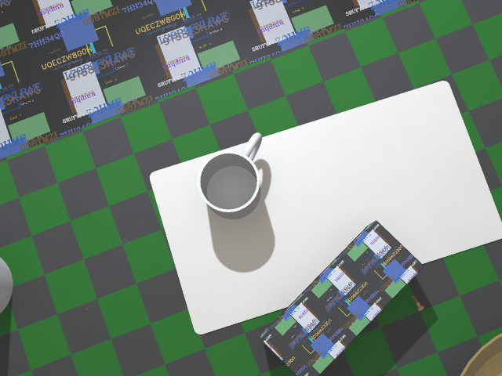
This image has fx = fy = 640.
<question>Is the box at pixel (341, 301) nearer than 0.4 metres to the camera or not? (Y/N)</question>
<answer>N</answer>
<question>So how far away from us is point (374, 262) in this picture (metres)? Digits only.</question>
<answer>0.705</answer>
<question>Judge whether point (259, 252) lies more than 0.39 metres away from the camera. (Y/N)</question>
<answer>Y</answer>
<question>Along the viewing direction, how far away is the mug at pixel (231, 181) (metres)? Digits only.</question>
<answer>0.790</answer>
